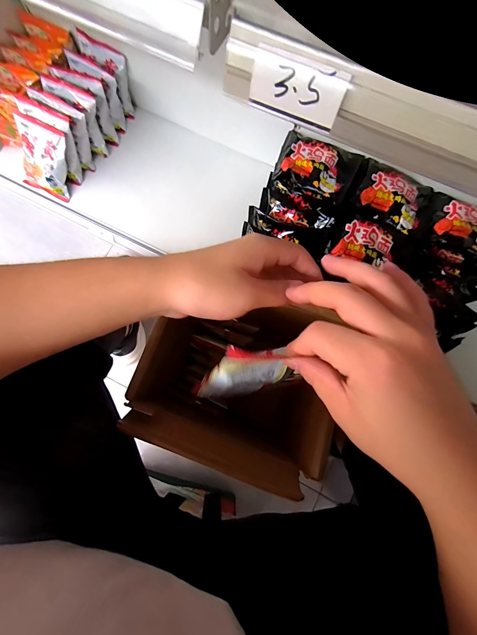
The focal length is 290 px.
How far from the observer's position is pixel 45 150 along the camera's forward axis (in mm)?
648

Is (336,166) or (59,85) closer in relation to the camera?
(336,166)

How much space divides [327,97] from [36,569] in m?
0.437

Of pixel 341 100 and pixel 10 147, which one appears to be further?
pixel 10 147

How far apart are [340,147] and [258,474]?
0.621 metres

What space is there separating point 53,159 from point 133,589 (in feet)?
2.586

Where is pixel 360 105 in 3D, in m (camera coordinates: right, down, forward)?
(0.087, -0.152, 0.204)

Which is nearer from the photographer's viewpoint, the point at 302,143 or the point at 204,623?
the point at 204,623

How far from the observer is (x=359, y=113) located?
0.209 meters

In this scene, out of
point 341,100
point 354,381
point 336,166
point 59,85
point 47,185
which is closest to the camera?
point 354,381

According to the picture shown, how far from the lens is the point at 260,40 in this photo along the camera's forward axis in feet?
0.650

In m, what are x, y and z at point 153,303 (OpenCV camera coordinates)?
(-0.063, -0.010, 0.212)

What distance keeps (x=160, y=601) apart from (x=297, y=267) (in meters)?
0.336

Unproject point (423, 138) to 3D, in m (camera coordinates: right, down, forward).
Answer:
(0.140, -0.135, 0.216)

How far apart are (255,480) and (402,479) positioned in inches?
9.44

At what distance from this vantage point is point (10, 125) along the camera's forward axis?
2.233 feet

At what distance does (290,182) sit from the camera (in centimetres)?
60.4

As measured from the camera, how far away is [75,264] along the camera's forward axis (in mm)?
209

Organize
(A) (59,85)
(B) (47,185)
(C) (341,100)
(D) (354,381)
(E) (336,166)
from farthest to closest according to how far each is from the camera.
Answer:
(B) (47,185) → (A) (59,85) → (E) (336,166) → (C) (341,100) → (D) (354,381)

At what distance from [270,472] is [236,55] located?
1.473 ft

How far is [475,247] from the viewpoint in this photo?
0.528 meters

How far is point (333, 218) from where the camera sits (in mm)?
585

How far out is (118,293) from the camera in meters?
0.204
